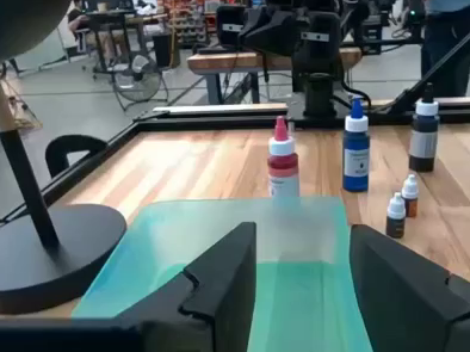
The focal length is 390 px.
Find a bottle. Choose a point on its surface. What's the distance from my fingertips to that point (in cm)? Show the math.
Where the fingertips would meet: at (310, 244), depth ≈ 11.0 cm
Bottle: at (284, 156), depth ≈ 41.4 cm
Ahead = object depth − fingertip depth = 41.4 − 11.0 = 30.4 cm
Right of the fingertips ≈ 0.1 cm
Down from the fingertips ≈ -4.0 cm
Distance = √(ahead² + right² + down²) = √(30.4² + 0.1² + (-4.0)²) = 30.7 cm
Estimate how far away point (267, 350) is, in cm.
28.7
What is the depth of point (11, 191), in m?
2.782
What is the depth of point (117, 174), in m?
0.608
